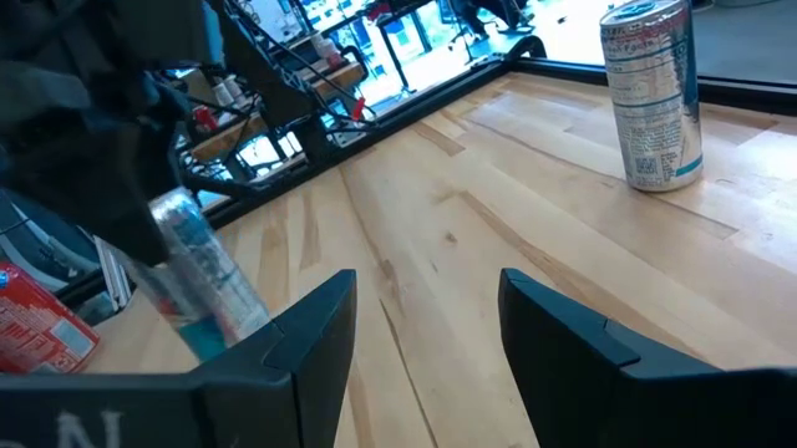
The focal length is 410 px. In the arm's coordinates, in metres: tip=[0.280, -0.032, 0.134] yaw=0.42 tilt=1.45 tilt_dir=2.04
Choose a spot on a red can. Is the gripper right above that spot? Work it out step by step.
Red can: at (47, 340)
Spot straight below the gripper: below the image
Offset right in the image ≈ -0.380 m
Offset up in the image ≈ 0.183 m
Image right, in the arm's axes = (cos(yaw), sin(yaw)) = (cos(0.42), sin(0.42)) = (0.913, 0.408)
Image up, in the arm's axes = (-sin(yaw), cos(yaw)) = (-0.408, 0.913)
Move = offset right * image right + offset up * image up = -0.380 * (0.913, 0.408) + 0.183 * (-0.408, 0.913) = (-0.422, 0.012) m
New position = tip + move = (0.280, -0.032) + (-0.422, 0.012) = (-0.142, -0.020) m
Length of the move = sqrt((-0.422)^2 + 0.012^2) = 0.422 m
Lined up (within 0.02 m)? 0.422 >= 0.02, so no
